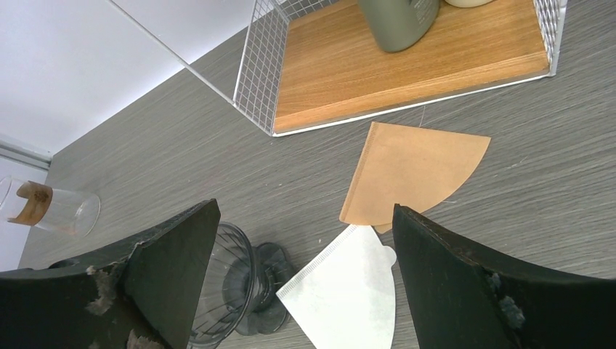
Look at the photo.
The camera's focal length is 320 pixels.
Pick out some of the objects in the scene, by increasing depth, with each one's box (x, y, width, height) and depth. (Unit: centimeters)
white paper coffee filter: [277, 225, 119, 124], 29.0 cm
brown paper coffee filter: [339, 122, 151, 111], 30.1 cm
clear glass cup: [0, 177, 100, 60], 55.7 cm

